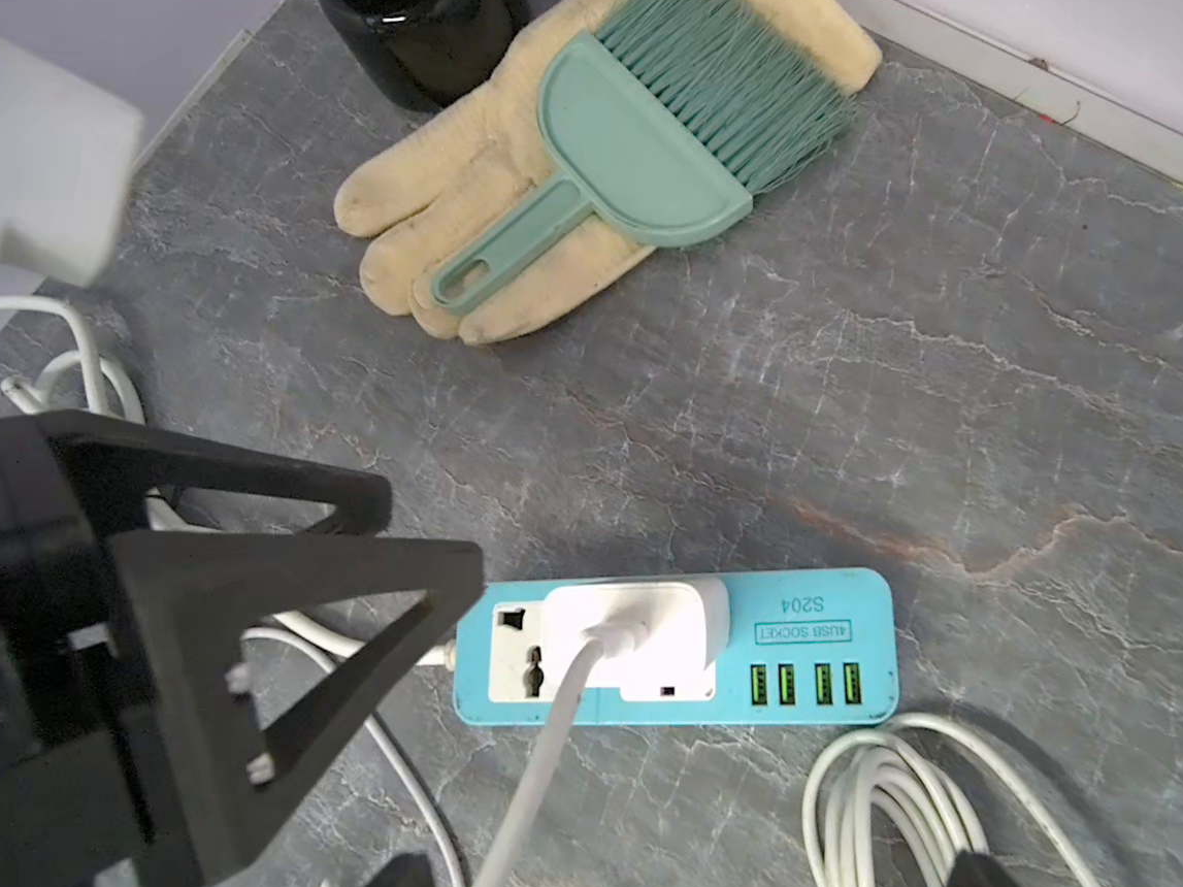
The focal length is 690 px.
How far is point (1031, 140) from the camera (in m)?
0.289
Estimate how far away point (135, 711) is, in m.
0.120
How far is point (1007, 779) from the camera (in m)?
0.228
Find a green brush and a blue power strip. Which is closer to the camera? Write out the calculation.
Green brush: at (687, 106), depth ≈ 30.4 cm
Blue power strip: at (803, 665), depth ≈ 23.0 cm
Compare the depths: 23.0 < 30.4
Closer: blue power strip
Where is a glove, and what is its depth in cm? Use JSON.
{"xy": [425, 197], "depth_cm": 33.4}
